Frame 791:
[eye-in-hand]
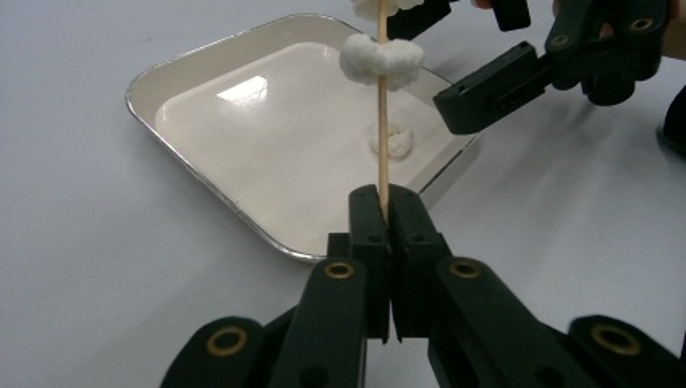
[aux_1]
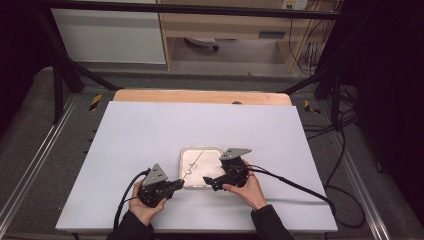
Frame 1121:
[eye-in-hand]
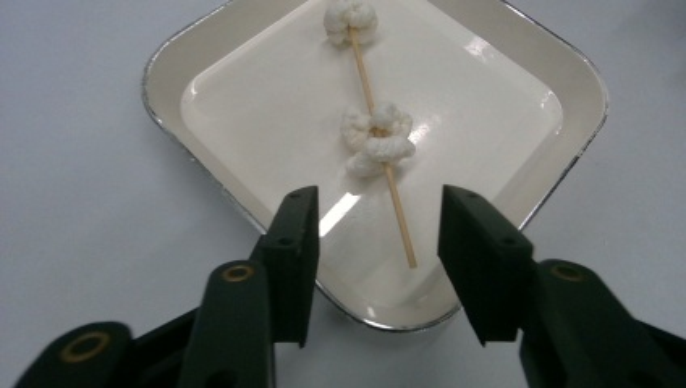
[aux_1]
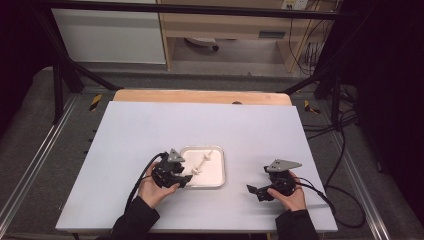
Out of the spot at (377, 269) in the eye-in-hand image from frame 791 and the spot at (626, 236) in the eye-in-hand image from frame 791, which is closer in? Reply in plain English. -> Between the spot at (377, 269) in the eye-in-hand image from frame 791 and the spot at (626, 236) in the eye-in-hand image from frame 791, the one that comes first in depth is the spot at (377, 269) in the eye-in-hand image from frame 791.
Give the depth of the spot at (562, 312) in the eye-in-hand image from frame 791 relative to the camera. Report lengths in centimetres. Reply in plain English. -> From the lens, the spot at (562, 312) in the eye-in-hand image from frame 791 is about 15.1 cm away.
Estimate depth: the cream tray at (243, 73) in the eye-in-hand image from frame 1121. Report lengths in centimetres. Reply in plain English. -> From the lens, the cream tray at (243, 73) in the eye-in-hand image from frame 1121 is about 15.9 cm away.
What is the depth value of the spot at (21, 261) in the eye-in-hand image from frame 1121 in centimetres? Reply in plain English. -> The spot at (21, 261) in the eye-in-hand image from frame 1121 sits 12.5 cm from the camera.
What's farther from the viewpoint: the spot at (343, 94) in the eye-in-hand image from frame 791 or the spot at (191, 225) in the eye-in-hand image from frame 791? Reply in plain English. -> Of the spot at (343, 94) in the eye-in-hand image from frame 791 and the spot at (191, 225) in the eye-in-hand image from frame 791, the camera is farther from the spot at (343, 94) in the eye-in-hand image from frame 791.
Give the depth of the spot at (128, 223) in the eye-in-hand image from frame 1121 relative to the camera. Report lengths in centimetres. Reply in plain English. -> The spot at (128, 223) in the eye-in-hand image from frame 1121 sits 13.2 cm from the camera.
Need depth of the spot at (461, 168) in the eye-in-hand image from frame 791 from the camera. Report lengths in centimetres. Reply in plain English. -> The depth of the spot at (461, 168) in the eye-in-hand image from frame 791 is 19.7 cm.
